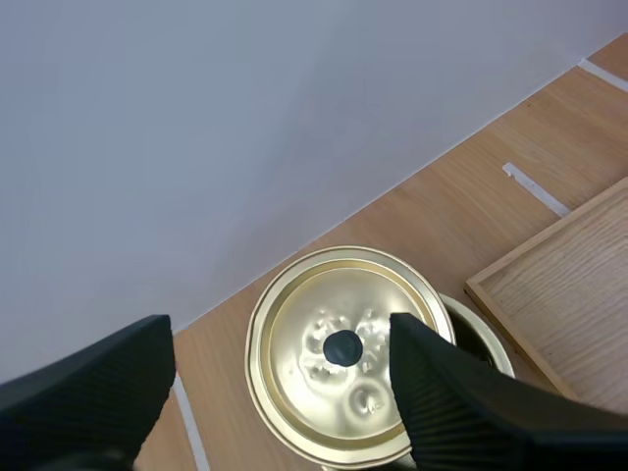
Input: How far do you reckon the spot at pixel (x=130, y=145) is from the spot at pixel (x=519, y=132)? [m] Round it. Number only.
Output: 0.41
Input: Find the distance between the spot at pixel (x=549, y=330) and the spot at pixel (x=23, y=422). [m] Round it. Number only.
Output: 0.37
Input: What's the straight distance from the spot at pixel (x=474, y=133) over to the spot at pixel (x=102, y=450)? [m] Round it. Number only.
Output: 0.48
